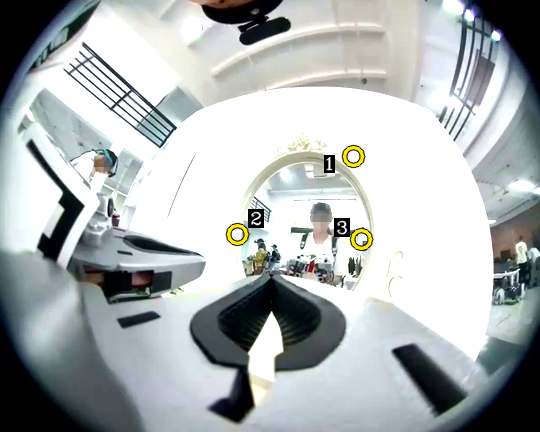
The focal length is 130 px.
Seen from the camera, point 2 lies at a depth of 47.7 cm.
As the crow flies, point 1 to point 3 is 28.0 cm.
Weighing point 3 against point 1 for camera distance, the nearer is point 3.
